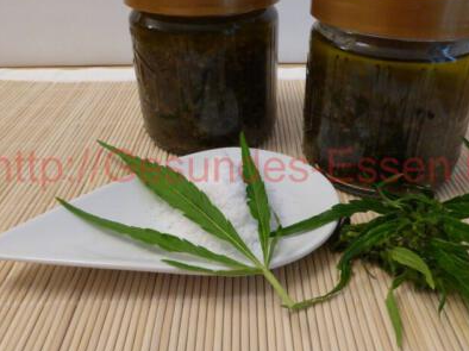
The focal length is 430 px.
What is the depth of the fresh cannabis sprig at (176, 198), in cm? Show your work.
Edges: (56, 198), (276, 277)
Real size ≈ 10.4 cm
Size in the image = √((276 − 56)² + (277 − 198)²) = 234 px
Depth = focal length × real size / size in the image = 430 × 10.4 / 234 = 19.1 cm
